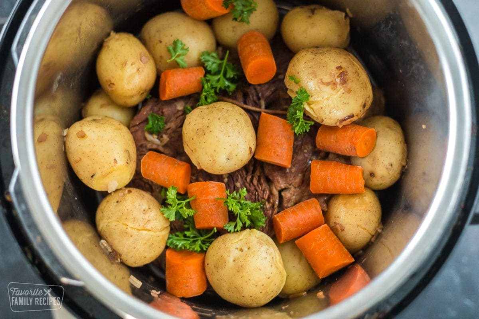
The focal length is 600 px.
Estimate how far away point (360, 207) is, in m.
0.359
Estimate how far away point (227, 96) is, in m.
0.390
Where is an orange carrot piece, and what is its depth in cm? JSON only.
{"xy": [323, 251], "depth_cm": 35.4}
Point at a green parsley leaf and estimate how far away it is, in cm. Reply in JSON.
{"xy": [191, 238], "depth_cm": 36.8}
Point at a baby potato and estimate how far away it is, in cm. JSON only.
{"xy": [330, 85], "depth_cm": 34.2}
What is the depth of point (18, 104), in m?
0.307
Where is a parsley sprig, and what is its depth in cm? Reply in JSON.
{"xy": [244, 211], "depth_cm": 35.7}
